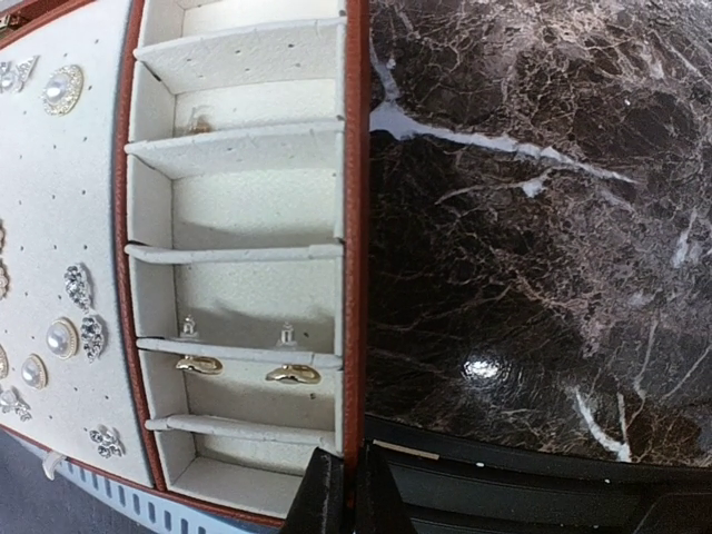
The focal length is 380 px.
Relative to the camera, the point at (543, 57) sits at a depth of 4.7 inches.
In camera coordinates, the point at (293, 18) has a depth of 3.4 inches.
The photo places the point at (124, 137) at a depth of 3.1 inches.
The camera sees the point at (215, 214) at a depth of 3.8 inches.
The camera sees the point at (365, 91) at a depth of 2.8 inches.
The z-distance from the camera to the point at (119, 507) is 6.8 inches.
